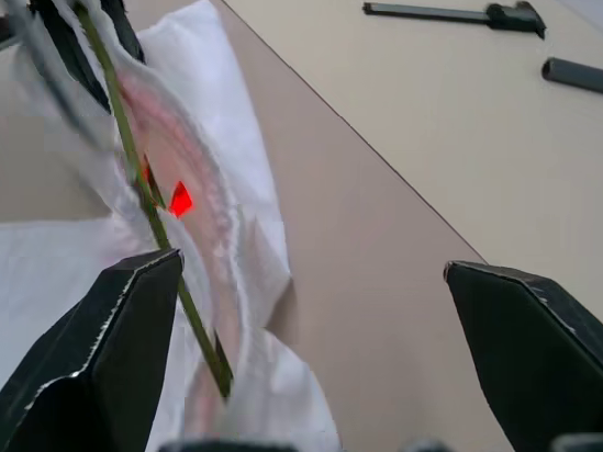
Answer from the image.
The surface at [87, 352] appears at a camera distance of 6 cm.
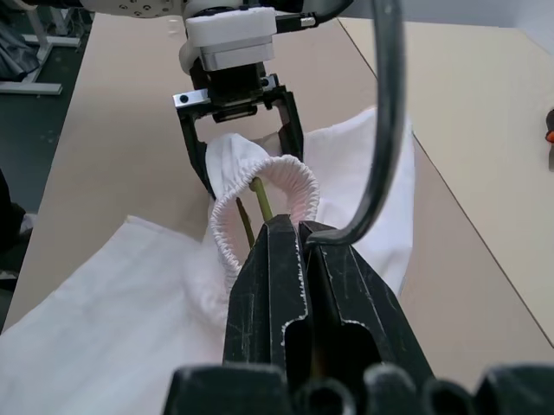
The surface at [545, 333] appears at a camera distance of 27 cm.
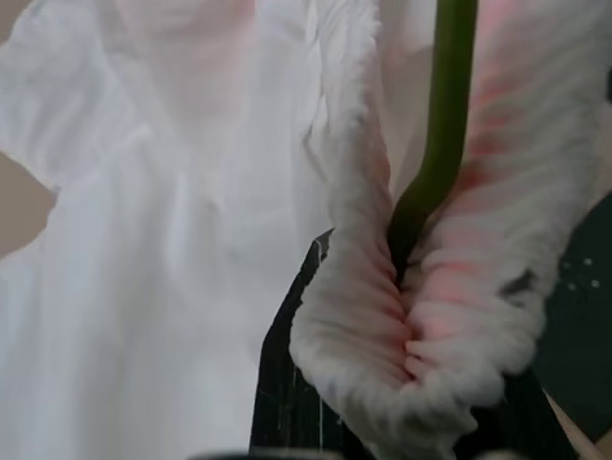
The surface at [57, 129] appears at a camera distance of 26 cm.
